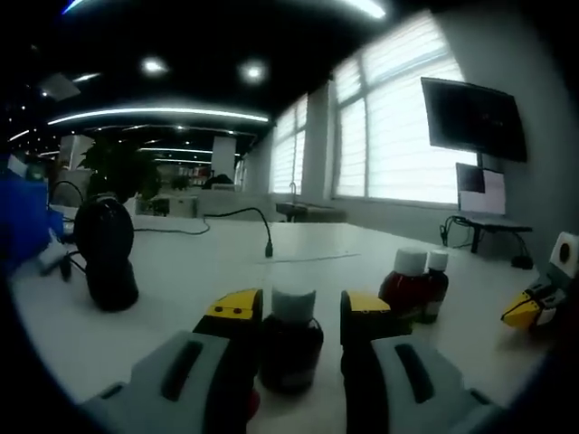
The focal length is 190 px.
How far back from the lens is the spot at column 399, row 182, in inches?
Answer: 53.3 inches.
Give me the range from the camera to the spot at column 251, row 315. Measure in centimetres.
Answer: 8.6 centimetres.
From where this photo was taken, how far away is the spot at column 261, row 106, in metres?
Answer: 3.390 metres.
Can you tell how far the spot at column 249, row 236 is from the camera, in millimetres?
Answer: 631 millimetres.
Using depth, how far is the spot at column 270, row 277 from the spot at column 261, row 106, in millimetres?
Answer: 3879 millimetres.
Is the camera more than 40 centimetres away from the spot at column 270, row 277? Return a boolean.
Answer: False
